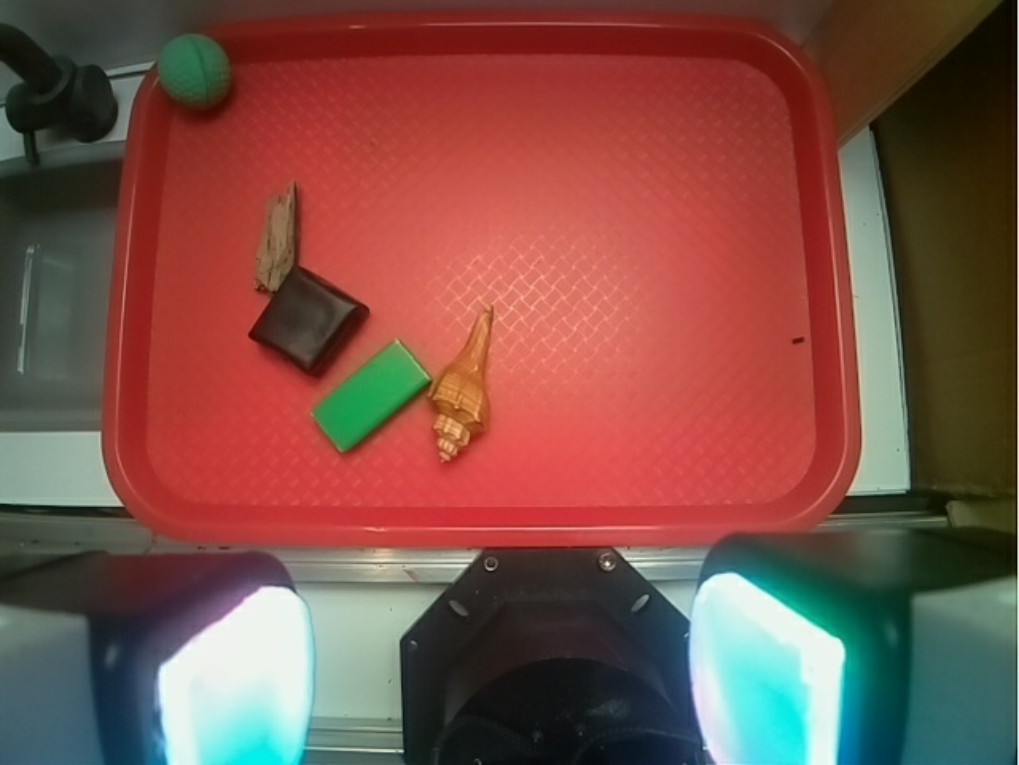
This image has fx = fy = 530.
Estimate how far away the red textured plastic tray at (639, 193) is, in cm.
30.0
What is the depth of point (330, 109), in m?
0.311
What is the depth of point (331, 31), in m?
0.301
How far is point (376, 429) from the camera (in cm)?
28.8
